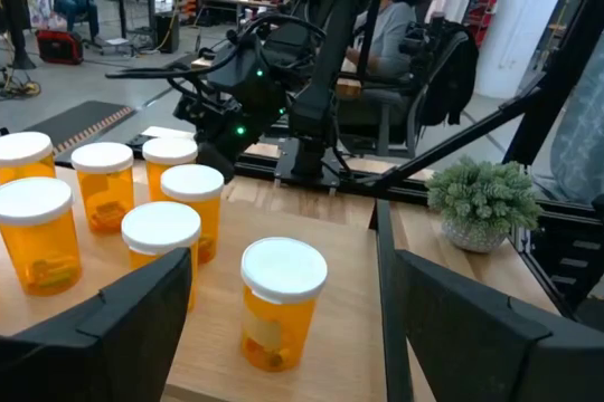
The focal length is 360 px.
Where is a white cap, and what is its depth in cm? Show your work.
Position in the image: (283, 267)
Edge pixels: (242, 270), (327, 270)
Size in the image = 327 − 242 = 85 px
Physical size ≈ 4.4 cm
Depth = focal length × physical size / size in the image = 360 × 4.4 / 85 = 18.6 cm
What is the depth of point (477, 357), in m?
0.070
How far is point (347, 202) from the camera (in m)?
0.679
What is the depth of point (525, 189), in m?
0.522
